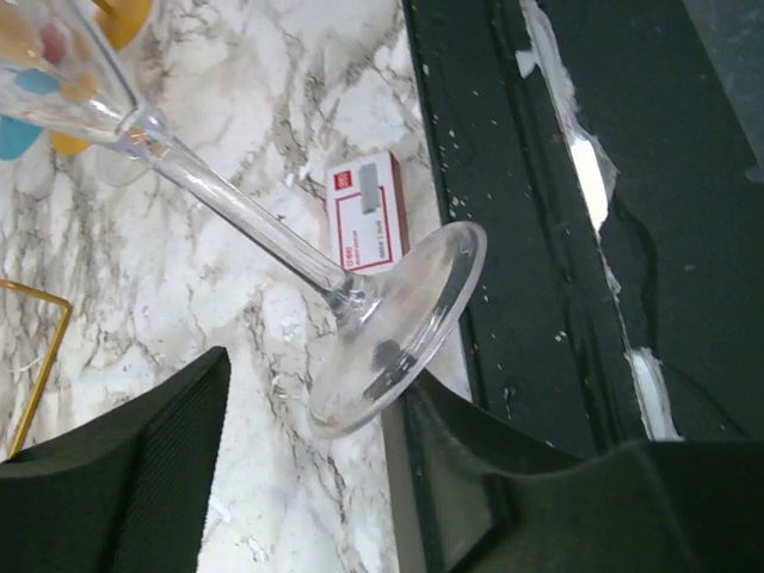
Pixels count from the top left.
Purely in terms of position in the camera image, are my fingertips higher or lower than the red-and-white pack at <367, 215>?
Lower.
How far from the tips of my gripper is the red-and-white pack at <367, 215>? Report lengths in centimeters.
12.9 centimeters.
